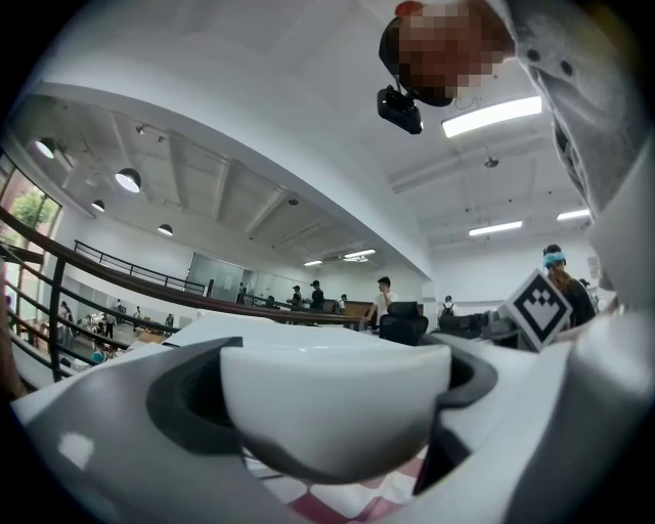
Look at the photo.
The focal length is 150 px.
Prompt: camera to pixel (274, 211) distance pls
In cm, please.
Response: approximately 433 cm

Prompt: Please tell me the depth of pixel (456, 271) as seen from the camera. In cm, please.
Response: approximately 393 cm

Prompt: Please report the distance between the lens and pixel (347, 277). In cm, please.
Response: approximately 596 cm

